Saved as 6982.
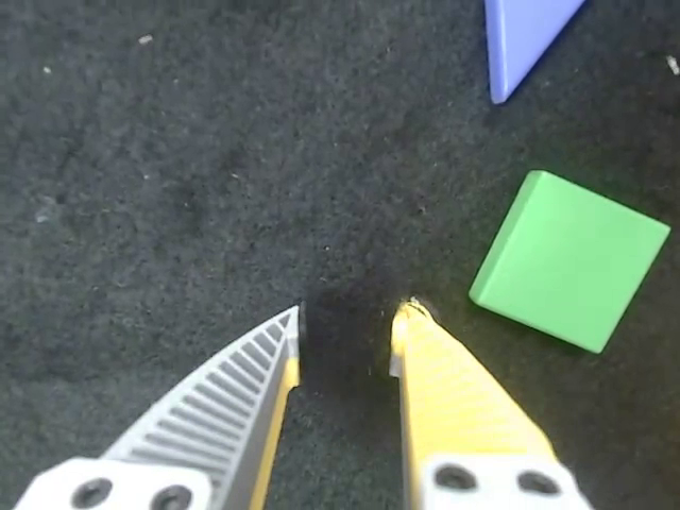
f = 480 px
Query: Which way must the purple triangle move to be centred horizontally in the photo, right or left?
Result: Left.
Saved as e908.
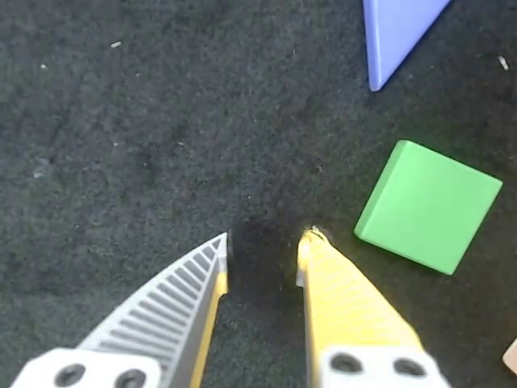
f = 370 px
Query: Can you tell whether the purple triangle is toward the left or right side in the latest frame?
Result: Right.
